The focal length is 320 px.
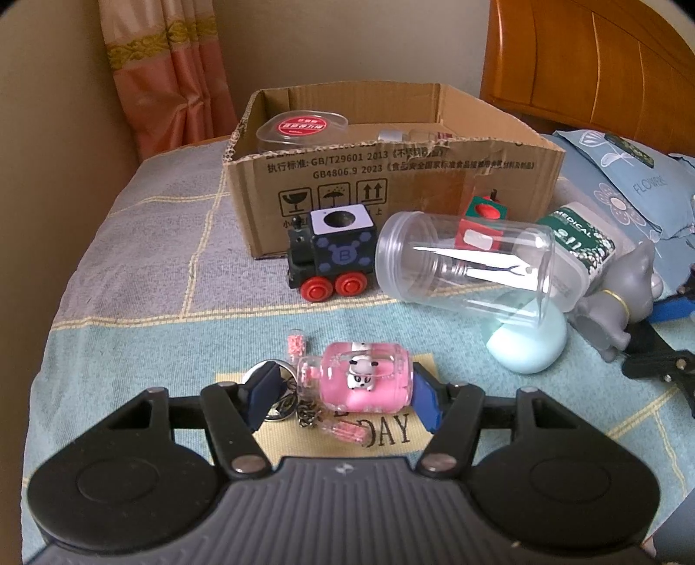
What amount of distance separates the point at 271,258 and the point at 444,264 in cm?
11.9

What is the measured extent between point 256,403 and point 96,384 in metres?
0.13

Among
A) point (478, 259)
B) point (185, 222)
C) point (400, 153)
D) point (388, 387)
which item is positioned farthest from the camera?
point (185, 222)

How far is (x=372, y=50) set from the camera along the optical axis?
718mm

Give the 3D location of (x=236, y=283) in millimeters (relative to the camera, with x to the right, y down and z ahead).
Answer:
(-73, -6, 212)

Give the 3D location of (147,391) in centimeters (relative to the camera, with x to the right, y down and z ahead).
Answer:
(-6.0, 3.0, 8.3)

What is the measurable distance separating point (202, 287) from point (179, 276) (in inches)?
0.97

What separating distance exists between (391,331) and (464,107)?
1.017 ft

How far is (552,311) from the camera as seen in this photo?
0.531 ft

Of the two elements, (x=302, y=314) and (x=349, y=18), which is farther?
(x=349, y=18)

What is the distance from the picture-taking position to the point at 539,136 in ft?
0.71

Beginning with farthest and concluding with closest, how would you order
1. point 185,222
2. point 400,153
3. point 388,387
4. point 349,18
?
1. point 349,18
2. point 185,222
3. point 400,153
4. point 388,387

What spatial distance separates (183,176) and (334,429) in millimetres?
311

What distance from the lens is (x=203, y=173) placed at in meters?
0.32

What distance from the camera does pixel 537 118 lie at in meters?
0.68

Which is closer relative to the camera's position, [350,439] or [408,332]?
[350,439]

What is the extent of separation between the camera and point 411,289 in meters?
0.17

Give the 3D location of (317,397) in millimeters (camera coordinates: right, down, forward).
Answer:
(-12, 47, 138)

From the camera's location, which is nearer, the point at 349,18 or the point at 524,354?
the point at 524,354

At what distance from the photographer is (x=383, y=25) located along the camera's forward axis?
2.166 ft

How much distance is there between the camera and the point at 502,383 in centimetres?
15.7

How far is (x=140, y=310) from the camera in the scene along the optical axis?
0.634 feet

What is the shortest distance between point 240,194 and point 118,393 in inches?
5.58
